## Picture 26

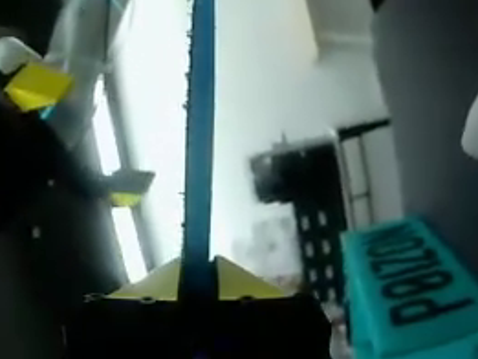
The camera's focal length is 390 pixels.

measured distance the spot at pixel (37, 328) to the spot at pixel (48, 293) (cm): 35
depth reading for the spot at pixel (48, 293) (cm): 304
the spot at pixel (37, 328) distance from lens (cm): 281
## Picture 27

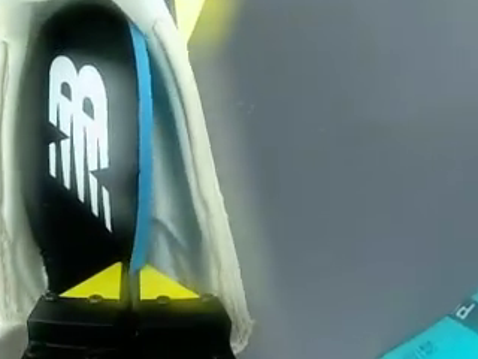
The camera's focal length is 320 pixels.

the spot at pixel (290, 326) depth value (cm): 23
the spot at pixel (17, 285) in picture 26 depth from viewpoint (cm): 269
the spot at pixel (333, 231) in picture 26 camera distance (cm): 280
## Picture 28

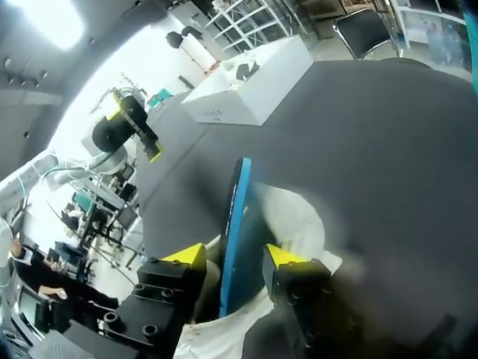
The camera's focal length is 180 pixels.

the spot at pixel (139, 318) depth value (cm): 5
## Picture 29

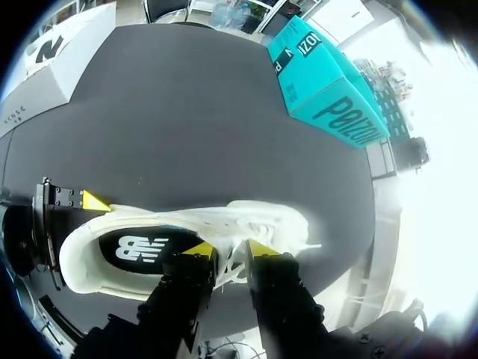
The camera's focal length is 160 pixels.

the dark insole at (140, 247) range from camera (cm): 13
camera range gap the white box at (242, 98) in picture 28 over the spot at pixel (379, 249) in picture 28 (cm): 21
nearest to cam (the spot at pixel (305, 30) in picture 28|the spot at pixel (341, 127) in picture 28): spot at pixel (341, 127) in picture 28
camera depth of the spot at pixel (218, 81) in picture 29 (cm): 25
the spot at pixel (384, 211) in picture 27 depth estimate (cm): 24
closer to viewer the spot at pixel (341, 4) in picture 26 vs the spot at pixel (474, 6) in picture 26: spot at pixel (474, 6) in picture 26
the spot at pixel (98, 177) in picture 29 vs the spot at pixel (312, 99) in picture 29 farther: spot at pixel (312, 99) in picture 29
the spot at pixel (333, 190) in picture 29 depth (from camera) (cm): 33
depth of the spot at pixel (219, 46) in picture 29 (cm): 28
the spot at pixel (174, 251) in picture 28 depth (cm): 32
